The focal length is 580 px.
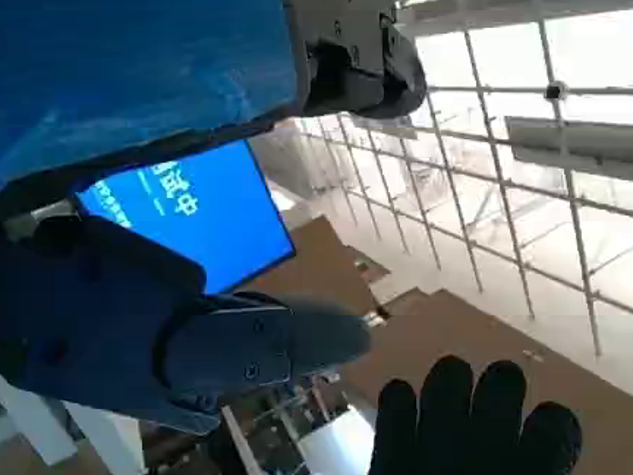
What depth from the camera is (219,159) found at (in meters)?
1.180

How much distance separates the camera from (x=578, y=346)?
140.03 inches

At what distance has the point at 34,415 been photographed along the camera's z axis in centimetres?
97.2

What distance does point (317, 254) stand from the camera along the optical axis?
425.8 cm

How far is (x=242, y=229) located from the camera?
1.230 m

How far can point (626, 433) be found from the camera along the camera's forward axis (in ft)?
8.818

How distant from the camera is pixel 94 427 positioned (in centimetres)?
101.4

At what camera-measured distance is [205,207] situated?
1.180 meters

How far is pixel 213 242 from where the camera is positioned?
1199 millimetres
